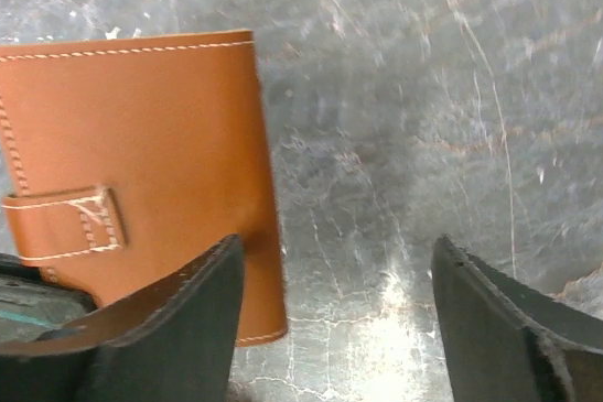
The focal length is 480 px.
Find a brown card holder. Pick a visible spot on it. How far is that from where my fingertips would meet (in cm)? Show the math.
Where the fingertips would meet: pixel (337, 243), depth ≈ 15.0 cm
Brown card holder: pixel (129, 116), depth ≈ 13.2 cm
Forward = object depth - fingertip depth = 13.2 - 15.0 = -1.8 cm
Right of the fingertips ≈ -5.8 cm
Down from the fingertips ≈ -3.7 cm
Straight-line distance = √(forward² + right² + down²) = √((-1.8)² + (-5.8)² + (-3.7)²) = 7.1 cm
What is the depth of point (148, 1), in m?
0.284
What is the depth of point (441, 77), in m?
0.199
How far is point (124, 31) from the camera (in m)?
0.291
